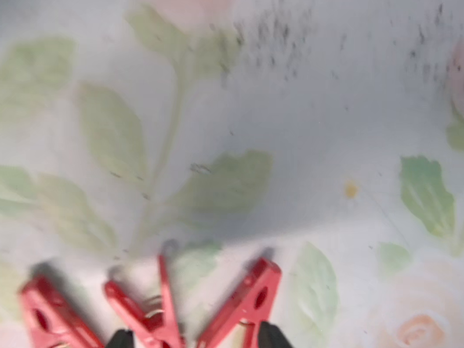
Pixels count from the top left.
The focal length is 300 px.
| the red clothespin at [248, 306] sideways distance from gripper | right by 29 millimetres |
| end effector to the red clothespin at [248, 306] axial | 43 millimetres |
